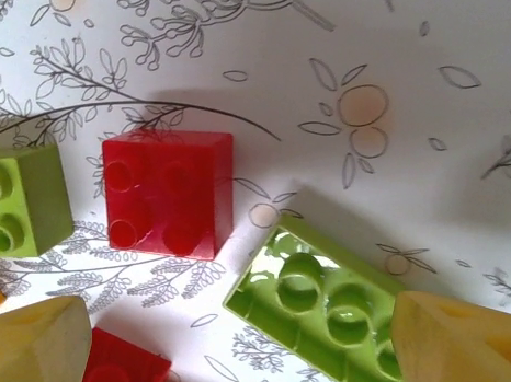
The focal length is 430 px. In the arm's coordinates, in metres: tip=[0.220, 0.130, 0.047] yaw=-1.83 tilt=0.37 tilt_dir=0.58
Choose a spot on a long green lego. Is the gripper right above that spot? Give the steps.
Long green lego: at (326, 310)
Where the gripper would land: (272, 248)
Offset right in the picture ≈ 0.017 m
Offset up in the picture ≈ -0.016 m
Picture right, in the arm's axes = (cos(yaw), sin(yaw)) = (cos(-1.83), sin(-1.83)) = (-0.256, -0.967)
Picture up, in the arm's axes = (-sin(yaw), cos(yaw)) = (0.967, -0.256)
Move = offset right × picture right + offset up × picture up = 0.017 × (-0.256, -0.967) + (-0.016) × (0.967, -0.256) = (-0.020, -0.012) m
Target = tip + move = (0.220, 0.130) + (-0.020, -0.012) = (0.200, 0.118) m
Length of the move = √((-0.020)² + (-0.012)²) = 0.023 m
Lined up (within 0.02 m)? 0.023 ≥ 0.02, so no
